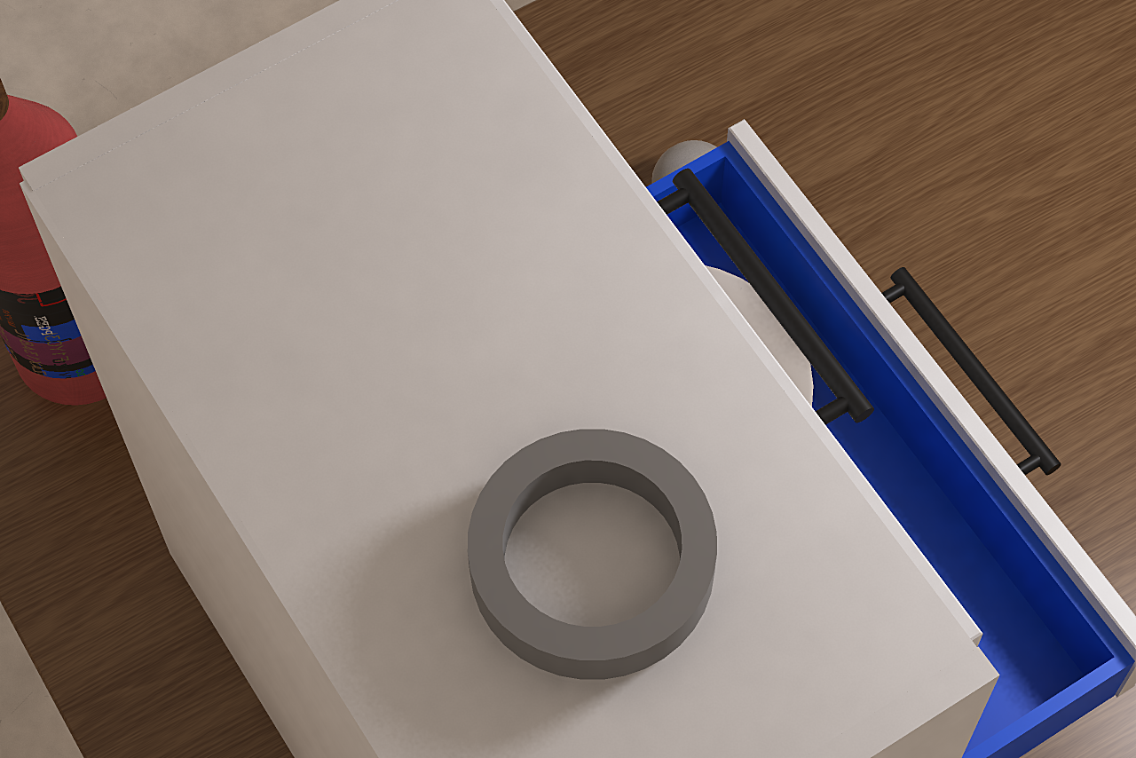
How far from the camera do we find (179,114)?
1160 mm

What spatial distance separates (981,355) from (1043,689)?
288 mm

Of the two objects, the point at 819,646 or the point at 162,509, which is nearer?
the point at 819,646

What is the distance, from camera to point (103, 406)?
5.266 feet

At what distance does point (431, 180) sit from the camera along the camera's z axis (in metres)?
1.144

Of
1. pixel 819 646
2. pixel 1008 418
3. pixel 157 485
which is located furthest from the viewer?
pixel 1008 418

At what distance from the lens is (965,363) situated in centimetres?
145.3

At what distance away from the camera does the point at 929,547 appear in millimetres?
1443

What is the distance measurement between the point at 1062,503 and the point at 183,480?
636 mm

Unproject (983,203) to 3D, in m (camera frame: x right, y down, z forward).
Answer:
(0.283, -0.119, 1.668)

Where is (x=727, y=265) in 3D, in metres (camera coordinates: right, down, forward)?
(0.099, -0.070, 1.526)

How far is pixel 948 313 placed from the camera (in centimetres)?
163.1

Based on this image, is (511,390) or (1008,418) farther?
(1008,418)

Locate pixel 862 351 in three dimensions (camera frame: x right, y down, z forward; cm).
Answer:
(17.5, -1.7, 145.8)

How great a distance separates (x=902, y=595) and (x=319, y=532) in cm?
25.3

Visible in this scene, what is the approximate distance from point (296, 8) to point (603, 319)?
1.445 metres

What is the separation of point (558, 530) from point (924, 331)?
617 mm

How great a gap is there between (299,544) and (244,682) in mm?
480

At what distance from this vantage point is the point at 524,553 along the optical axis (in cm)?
106.1

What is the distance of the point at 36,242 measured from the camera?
1418 mm

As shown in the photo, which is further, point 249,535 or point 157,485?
point 157,485

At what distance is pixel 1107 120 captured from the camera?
5.566 ft

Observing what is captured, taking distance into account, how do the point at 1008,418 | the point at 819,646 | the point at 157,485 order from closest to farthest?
the point at 819,646 → the point at 157,485 → the point at 1008,418
